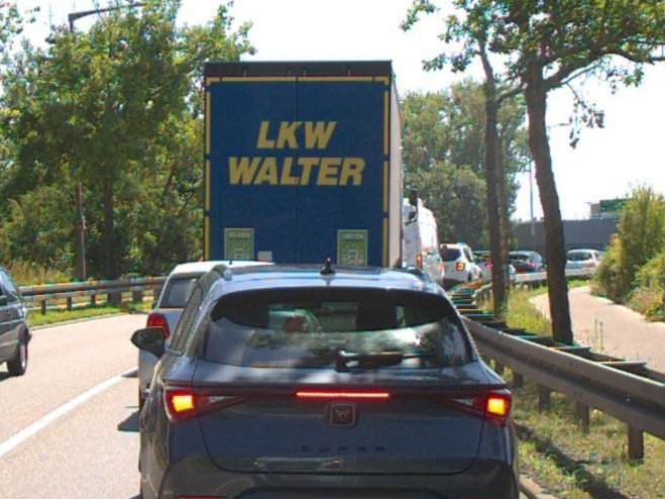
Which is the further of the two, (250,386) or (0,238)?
(0,238)

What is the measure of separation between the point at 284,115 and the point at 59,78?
20152mm

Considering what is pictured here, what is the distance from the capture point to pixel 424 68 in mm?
19173

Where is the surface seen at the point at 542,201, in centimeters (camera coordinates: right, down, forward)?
(241, -53, 1920)

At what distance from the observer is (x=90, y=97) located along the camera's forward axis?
41311mm

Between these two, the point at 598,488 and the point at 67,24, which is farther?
the point at 67,24

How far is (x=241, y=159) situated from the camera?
22.4m

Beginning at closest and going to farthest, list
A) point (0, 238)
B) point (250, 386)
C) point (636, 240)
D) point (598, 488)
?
point (250, 386) → point (598, 488) → point (636, 240) → point (0, 238)

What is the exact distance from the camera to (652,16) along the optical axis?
17685 millimetres

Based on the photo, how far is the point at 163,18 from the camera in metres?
42.4

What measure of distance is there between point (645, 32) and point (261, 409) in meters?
12.2

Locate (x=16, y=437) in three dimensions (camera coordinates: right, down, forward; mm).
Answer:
(-2640, 1503, 13475)

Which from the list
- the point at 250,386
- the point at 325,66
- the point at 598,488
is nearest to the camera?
the point at 250,386

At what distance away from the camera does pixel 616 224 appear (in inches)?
1616

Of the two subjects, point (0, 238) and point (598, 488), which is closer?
point (598, 488)

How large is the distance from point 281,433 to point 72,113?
3493 centimetres

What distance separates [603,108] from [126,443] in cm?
1839

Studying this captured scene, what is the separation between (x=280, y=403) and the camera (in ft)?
21.9

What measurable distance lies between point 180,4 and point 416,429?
123ft

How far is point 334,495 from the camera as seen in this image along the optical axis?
21.9ft

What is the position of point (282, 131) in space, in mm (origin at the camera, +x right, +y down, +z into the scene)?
(-689, -1535, 22363)

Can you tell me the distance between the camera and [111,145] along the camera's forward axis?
4241 centimetres

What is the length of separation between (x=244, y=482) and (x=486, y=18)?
14162mm
